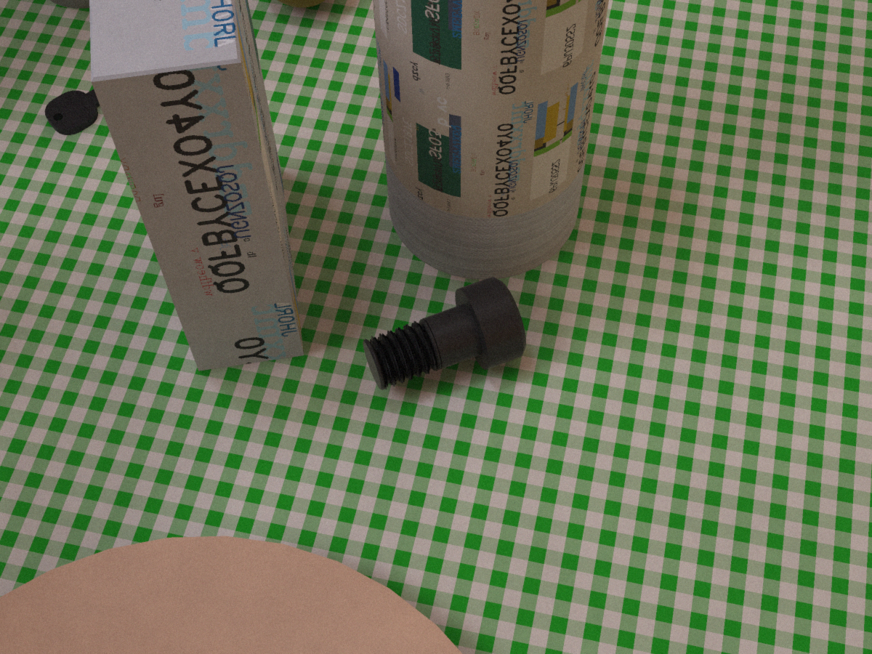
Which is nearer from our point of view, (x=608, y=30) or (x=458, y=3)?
(x=458, y=3)

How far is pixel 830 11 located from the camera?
540mm

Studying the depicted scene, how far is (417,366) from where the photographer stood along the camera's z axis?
42.9 cm

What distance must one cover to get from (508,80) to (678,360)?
0.439 ft

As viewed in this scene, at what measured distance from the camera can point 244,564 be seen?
0.397 meters

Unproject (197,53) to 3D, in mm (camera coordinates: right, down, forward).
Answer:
(-63, -72, 320)

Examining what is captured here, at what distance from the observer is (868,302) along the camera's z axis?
461 millimetres

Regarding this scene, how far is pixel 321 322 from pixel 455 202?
0.072 metres

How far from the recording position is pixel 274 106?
51.6 centimetres

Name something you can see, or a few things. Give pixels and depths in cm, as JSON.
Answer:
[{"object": "box", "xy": [202, 168], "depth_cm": 35.3}]

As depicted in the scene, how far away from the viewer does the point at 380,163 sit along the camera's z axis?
0.499 meters

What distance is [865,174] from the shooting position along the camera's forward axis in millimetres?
493

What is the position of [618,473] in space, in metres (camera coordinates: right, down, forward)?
(0.064, 0.051, 0.427)

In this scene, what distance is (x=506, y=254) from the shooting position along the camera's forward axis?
456 mm

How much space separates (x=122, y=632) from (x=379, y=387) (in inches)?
4.68

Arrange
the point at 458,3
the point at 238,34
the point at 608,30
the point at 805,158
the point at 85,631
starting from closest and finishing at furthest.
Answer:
the point at 238,34 → the point at 458,3 → the point at 85,631 → the point at 805,158 → the point at 608,30

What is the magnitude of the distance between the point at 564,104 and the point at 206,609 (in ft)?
0.655

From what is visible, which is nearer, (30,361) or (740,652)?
(740,652)
